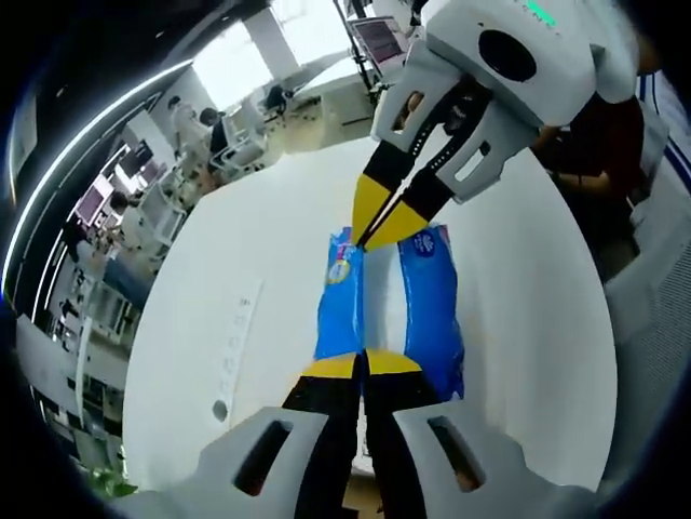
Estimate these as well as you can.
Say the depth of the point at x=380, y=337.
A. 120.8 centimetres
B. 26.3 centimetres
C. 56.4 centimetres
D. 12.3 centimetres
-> D. 12.3 centimetres
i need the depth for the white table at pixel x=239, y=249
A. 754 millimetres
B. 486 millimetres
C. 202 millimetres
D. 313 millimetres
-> B. 486 millimetres
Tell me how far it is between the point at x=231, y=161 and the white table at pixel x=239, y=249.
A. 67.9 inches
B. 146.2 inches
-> A. 67.9 inches
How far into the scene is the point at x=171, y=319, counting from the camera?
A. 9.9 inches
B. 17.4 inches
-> B. 17.4 inches
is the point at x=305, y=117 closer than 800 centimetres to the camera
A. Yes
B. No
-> A. Yes
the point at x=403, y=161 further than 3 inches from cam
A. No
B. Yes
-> B. Yes
